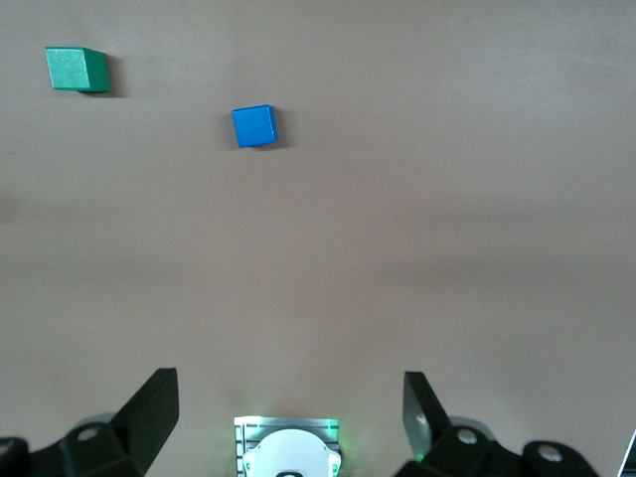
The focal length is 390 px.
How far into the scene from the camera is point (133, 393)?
68.1 centimetres

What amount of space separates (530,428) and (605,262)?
1.126 feet

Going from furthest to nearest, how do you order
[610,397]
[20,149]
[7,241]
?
[610,397] > [7,241] > [20,149]

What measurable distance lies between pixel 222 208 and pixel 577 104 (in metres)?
0.541

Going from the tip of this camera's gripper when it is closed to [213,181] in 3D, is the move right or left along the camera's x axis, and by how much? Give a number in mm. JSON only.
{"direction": "left", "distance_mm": 149}

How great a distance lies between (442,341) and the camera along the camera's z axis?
662 millimetres

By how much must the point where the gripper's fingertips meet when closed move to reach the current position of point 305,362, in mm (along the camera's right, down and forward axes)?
(-15, 153, 505)

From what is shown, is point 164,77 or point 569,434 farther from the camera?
point 569,434

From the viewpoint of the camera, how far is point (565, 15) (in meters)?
0.513

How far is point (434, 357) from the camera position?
26.41 inches

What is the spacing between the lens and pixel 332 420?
709 mm

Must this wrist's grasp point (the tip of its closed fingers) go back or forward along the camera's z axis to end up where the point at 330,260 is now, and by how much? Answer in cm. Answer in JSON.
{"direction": "forward", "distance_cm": 44.9}

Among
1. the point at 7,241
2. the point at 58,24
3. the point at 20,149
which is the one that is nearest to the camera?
the point at 58,24

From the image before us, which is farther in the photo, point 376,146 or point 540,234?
point 540,234

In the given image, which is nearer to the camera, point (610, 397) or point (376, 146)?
point (376, 146)

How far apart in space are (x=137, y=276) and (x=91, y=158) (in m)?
0.192

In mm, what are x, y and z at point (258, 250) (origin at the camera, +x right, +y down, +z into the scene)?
(-97, 17, 606)

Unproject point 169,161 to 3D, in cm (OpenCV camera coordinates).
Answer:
(-22.1, -11.5, 56.1)

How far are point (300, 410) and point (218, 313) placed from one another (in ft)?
0.790

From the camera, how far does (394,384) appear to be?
687 mm

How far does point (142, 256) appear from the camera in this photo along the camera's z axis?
0.605 m

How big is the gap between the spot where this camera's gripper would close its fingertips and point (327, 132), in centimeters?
44.5

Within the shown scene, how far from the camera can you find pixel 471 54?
525 millimetres

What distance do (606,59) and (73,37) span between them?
2.394 ft

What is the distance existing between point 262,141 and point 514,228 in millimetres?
408

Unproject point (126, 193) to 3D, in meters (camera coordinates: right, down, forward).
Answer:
(-0.291, -0.070, 0.575)

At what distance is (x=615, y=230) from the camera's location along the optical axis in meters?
0.606
